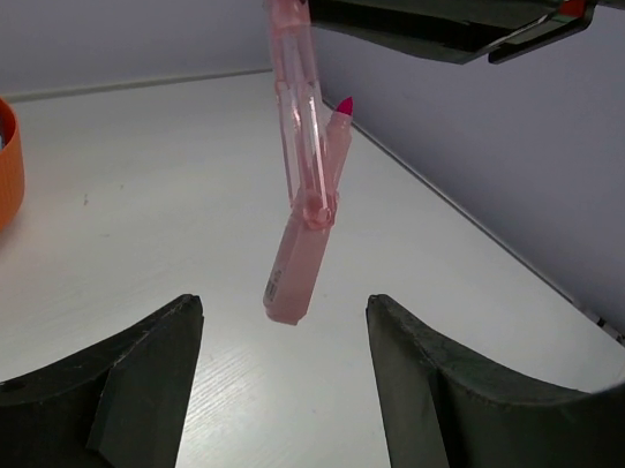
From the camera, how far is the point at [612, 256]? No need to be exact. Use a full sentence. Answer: The depth of the point at [612, 256] is 62 centimeters.
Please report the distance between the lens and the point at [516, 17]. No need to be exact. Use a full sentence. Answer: The point at [516, 17] is at a depth of 14 centimeters.
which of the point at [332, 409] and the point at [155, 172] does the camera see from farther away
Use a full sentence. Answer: Out of the point at [332, 409] and the point at [155, 172], the one further from the camera is the point at [155, 172].
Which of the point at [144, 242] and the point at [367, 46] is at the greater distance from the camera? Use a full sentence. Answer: Ranking the point at [144, 242] and the point at [367, 46] by depth, the farther comes out as the point at [367, 46].
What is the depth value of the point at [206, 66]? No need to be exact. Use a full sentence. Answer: The point at [206, 66] has a depth from the camera of 74 centimeters.
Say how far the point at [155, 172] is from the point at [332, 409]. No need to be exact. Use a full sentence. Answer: The actual distance between the point at [155, 172] and the point at [332, 409] is close to 34 centimeters.
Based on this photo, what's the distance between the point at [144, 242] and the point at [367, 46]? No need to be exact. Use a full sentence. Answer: Between the point at [144, 242] and the point at [367, 46], the distance is 53 centimeters.
